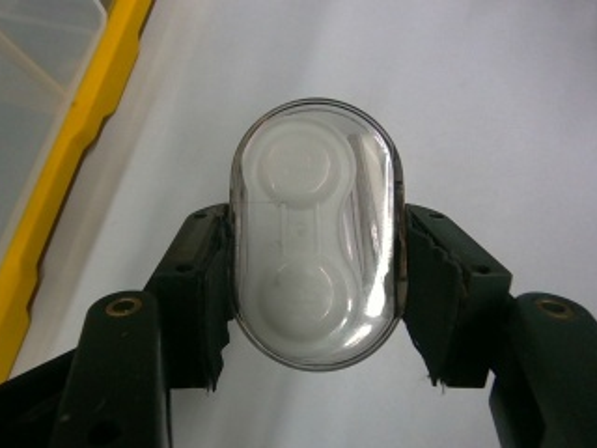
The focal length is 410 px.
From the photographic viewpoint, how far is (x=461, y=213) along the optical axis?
0.766 feet

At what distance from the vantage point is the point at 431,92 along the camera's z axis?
0.834 ft

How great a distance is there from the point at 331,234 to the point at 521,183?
0.645ft

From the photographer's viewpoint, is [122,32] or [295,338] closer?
[295,338]

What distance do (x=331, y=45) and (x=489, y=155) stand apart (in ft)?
0.399

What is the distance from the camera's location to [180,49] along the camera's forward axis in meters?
0.275

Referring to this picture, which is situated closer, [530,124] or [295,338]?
[295,338]

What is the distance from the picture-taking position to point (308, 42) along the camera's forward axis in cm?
27.0

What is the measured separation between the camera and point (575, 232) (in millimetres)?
227

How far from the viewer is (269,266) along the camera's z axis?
0.263 feet

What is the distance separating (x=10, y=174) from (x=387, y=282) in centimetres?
21.9

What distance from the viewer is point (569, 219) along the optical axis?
0.751 ft

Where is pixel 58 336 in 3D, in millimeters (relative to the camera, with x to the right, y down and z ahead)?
(-141, 67, 230)

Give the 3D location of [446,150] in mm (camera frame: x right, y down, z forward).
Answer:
(87, -44, 244)

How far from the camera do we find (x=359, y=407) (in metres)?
0.211

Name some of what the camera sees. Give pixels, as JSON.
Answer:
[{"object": "clear oval plastic case", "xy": [314, 232]}]

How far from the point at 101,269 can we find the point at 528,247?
0.245 meters

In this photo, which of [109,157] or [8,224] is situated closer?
[8,224]
